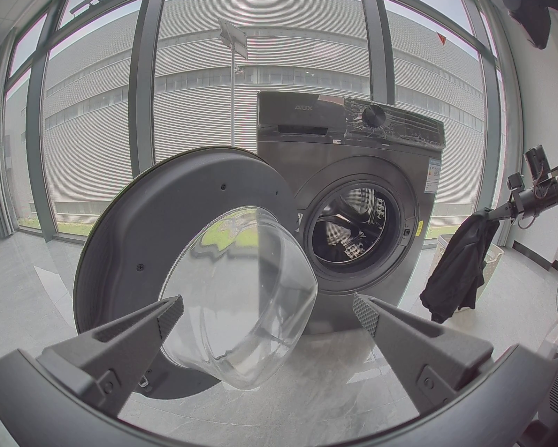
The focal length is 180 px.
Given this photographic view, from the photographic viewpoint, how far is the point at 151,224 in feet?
0.48

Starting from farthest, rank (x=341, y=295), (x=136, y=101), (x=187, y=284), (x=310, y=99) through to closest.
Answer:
(x=136, y=101)
(x=341, y=295)
(x=310, y=99)
(x=187, y=284)

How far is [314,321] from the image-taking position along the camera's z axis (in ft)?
2.16

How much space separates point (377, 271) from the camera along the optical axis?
1.958ft

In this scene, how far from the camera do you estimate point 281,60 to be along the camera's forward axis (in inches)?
32.30

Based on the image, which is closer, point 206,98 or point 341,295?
point 341,295

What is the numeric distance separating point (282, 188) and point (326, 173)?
0.17 meters

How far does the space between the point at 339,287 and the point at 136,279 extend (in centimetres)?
59.7

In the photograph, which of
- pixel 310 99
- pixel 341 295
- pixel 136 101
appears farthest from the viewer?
pixel 136 101

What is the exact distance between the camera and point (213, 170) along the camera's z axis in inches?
7.65

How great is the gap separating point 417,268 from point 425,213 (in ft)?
2.82

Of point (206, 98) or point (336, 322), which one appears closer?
point (336, 322)

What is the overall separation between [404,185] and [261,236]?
47.4 cm

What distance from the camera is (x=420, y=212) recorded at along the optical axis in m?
0.52

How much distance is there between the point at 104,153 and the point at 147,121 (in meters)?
0.41

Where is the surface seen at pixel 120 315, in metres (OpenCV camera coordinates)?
(-0.153, 0.096, 0.130)

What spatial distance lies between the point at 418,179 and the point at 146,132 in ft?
4.49

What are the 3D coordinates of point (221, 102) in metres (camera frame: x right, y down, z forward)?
(-0.333, -0.712, 0.900)

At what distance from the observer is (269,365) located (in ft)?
0.92

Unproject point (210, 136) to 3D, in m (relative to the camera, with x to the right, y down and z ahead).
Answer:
(-0.408, -0.522, 0.970)

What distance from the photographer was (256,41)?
75.7cm

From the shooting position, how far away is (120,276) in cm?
12.7

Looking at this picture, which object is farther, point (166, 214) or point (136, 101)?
point (136, 101)
